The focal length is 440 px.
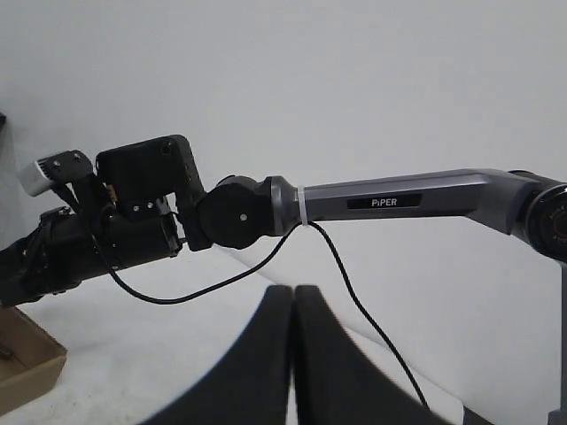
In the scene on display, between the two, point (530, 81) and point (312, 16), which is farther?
point (312, 16)

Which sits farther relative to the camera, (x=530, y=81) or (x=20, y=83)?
(x=20, y=83)

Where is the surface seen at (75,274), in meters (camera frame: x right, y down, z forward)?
(-0.171, 0.067, 0.361)

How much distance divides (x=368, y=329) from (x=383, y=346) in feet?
0.126

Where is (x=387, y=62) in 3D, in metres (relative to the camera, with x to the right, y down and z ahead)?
(0.157, -0.200, 0.670)

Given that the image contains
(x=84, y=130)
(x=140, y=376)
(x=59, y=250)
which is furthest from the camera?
(x=84, y=130)

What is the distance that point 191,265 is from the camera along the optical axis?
84.3 centimetres

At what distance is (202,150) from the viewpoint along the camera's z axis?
2.952 ft

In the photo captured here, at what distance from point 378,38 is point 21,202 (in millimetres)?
1117

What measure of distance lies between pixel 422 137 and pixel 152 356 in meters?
0.482

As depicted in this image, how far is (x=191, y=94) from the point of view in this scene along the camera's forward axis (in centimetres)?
89.1

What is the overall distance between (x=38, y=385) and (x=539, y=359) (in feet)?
2.098

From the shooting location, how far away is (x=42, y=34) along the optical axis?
111.2cm

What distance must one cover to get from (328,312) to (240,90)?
76.6 cm

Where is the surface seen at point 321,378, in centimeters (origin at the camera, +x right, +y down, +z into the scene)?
(0.6, 3.1, 7.3)

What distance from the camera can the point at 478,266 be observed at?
665 millimetres

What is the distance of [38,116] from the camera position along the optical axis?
1.155m

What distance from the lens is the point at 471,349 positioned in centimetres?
68.3

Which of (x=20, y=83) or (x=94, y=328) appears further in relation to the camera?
(x=20, y=83)

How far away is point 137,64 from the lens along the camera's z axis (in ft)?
3.139

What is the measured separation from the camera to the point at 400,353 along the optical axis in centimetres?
74.1

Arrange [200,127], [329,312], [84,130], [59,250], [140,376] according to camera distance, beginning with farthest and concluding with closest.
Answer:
[84,130]
[200,127]
[140,376]
[59,250]
[329,312]

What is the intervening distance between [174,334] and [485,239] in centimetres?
46.9
